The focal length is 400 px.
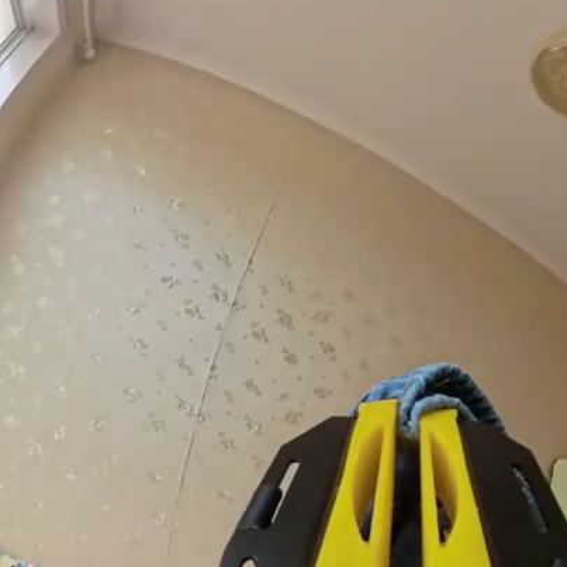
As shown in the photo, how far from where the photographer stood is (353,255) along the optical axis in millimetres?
2158

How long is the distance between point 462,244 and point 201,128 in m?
1.648

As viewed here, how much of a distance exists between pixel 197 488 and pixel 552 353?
7.967 ft

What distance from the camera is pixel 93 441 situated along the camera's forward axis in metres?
1.644

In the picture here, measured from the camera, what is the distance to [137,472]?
1.641 metres

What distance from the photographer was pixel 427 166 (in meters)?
2.290

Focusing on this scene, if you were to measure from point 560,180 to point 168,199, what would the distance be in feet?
6.677

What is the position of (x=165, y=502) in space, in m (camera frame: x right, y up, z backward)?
(-0.592, -0.925, -1.621)

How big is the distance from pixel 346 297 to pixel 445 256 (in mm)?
706

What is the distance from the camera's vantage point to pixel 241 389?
1848 millimetres

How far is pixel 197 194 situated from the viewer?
6.762 ft

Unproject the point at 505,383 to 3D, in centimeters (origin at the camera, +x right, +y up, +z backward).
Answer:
(137.7, -57.6, -216.3)

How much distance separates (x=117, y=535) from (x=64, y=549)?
0.912 ft

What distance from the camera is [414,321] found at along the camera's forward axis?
213.1cm

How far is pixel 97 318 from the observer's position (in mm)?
1807

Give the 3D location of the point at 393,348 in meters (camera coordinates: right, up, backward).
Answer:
(0.581, -0.335, -2.064)

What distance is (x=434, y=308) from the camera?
218.1 cm

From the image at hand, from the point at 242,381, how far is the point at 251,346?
0.557 ft
